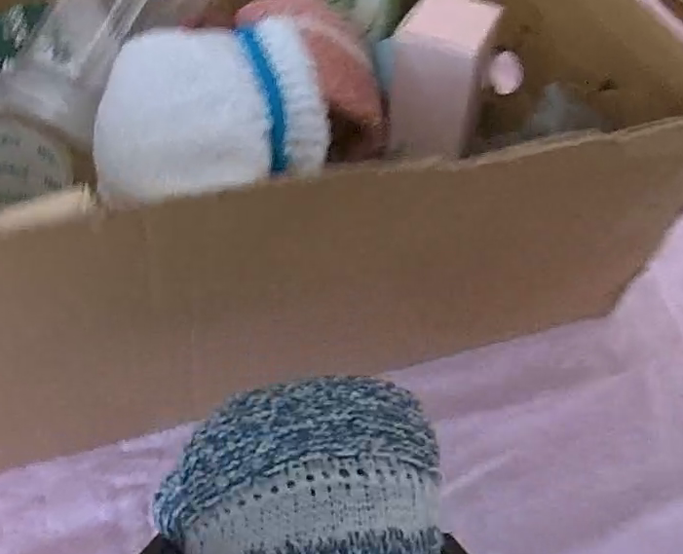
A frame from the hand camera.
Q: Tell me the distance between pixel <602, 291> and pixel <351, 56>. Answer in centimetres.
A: It comes to 13 cm.
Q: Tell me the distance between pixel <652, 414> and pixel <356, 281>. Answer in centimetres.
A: It comes to 14 cm.
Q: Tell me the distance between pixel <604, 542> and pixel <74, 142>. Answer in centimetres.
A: It comes to 22 cm.
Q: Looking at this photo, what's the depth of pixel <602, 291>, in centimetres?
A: Roughly 25 cm from the viewpoint.
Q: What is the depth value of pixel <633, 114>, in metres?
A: Pixel <633, 114> sits about 0.24 m away.
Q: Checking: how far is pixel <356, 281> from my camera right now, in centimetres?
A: Looks like 18 cm.
